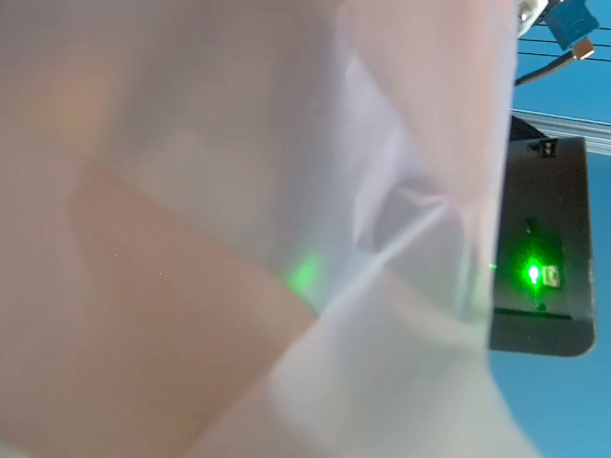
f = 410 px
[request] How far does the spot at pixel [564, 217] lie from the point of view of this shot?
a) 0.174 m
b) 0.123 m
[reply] b) 0.123 m
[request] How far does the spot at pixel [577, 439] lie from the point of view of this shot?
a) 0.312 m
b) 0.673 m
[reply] b) 0.673 m
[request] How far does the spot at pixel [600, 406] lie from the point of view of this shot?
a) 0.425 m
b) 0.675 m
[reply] b) 0.675 m
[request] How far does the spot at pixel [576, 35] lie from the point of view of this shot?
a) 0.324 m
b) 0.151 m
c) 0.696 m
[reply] b) 0.151 m
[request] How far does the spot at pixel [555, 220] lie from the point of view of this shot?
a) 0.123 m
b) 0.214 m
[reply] a) 0.123 m
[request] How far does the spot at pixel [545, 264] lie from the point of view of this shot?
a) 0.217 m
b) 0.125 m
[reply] b) 0.125 m
